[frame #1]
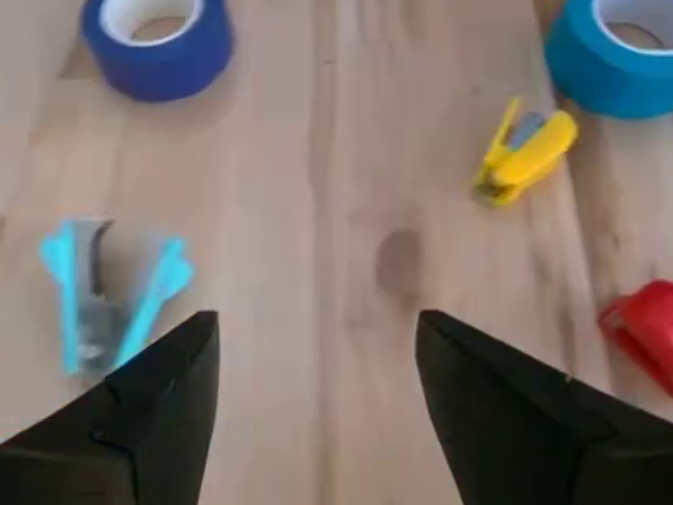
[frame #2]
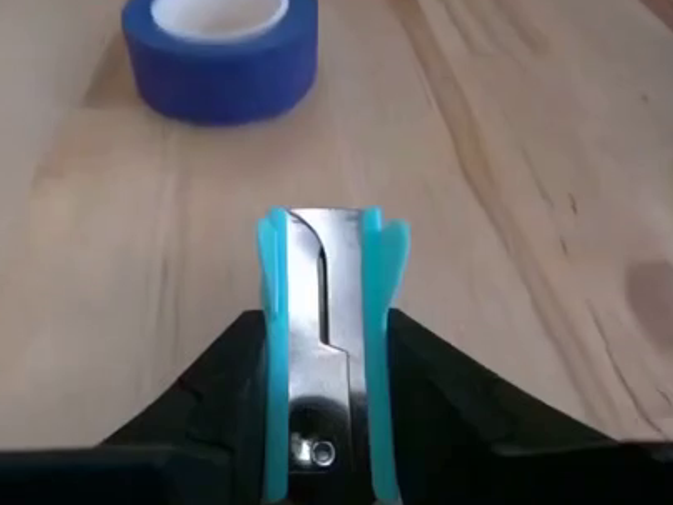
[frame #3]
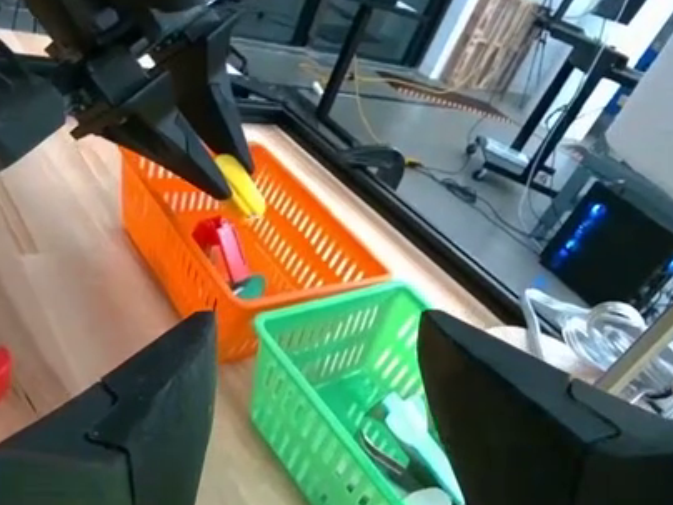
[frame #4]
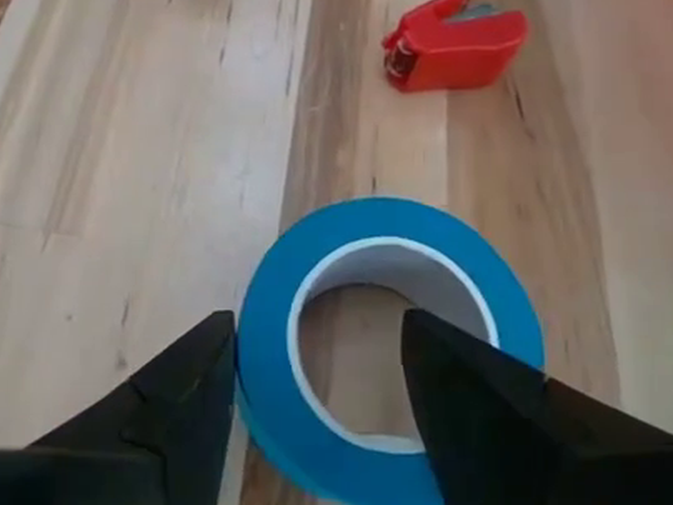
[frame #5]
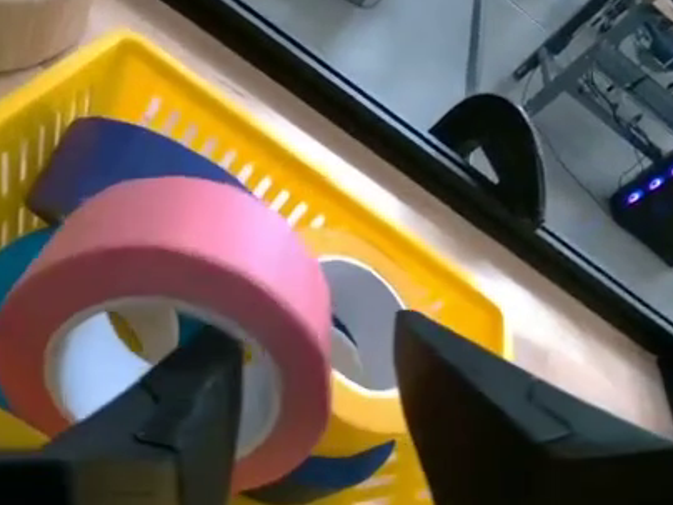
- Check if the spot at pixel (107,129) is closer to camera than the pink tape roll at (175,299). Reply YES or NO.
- NO
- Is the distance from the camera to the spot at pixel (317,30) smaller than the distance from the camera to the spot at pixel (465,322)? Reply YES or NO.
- NO
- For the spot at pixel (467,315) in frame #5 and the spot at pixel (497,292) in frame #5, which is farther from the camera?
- the spot at pixel (497,292) in frame #5
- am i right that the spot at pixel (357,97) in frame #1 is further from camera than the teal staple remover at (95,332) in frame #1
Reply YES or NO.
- YES
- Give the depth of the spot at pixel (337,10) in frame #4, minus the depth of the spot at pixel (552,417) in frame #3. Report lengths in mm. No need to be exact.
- 84 millimeters
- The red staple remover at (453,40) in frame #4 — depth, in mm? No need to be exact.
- 140 millimeters
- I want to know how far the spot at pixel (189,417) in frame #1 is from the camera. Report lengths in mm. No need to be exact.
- 80 millimeters
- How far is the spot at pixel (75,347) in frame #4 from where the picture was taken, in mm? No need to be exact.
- 108 millimeters
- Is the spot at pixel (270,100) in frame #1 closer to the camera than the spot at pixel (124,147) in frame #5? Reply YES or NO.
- NO
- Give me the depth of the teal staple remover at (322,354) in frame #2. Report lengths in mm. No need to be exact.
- 94 millimeters
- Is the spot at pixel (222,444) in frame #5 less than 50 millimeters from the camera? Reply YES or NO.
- NO
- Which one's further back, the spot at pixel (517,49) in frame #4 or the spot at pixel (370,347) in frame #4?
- the spot at pixel (517,49) in frame #4
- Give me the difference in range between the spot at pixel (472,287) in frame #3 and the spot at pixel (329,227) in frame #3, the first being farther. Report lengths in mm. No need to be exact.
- 114 millimeters
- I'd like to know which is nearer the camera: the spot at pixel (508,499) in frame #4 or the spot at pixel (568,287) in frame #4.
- the spot at pixel (508,499) in frame #4
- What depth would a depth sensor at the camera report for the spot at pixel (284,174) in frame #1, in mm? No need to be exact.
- 215 millimeters
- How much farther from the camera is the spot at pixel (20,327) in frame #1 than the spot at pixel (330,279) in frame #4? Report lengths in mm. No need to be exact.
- 75 millimeters
